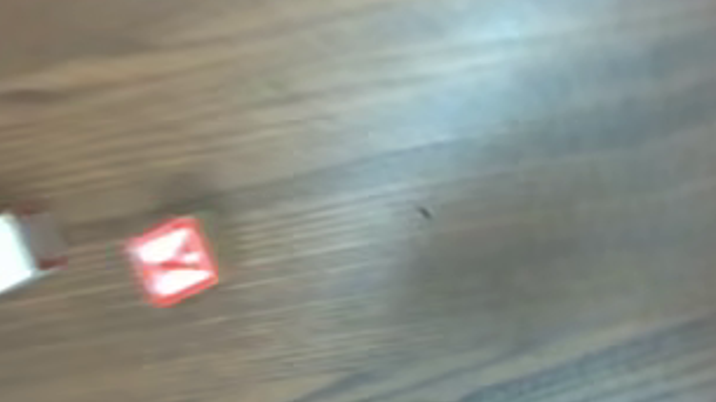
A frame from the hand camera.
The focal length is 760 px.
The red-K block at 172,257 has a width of 3.2 centimeters.
